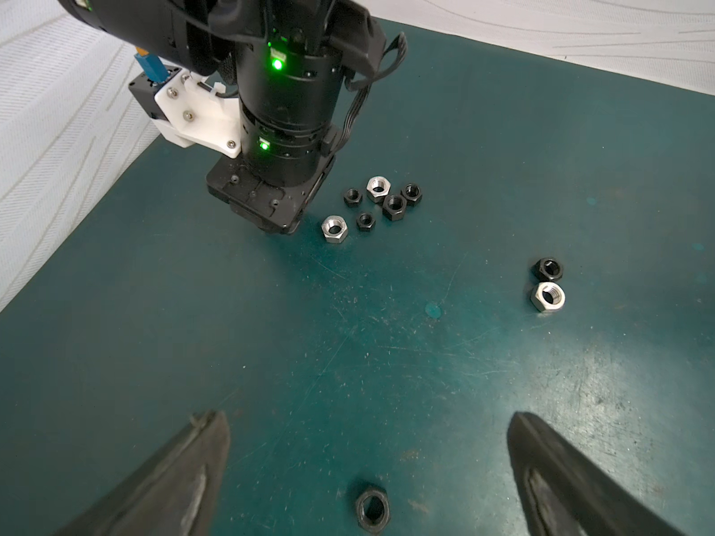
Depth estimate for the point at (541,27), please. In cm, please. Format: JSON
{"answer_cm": 39.1}

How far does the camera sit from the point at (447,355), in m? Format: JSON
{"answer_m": 0.258}

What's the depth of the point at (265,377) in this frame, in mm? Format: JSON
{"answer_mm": 260}

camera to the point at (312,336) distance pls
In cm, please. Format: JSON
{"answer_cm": 27.0}

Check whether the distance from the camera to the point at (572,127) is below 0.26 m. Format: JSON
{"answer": false}

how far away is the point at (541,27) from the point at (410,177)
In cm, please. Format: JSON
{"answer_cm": 29.5}

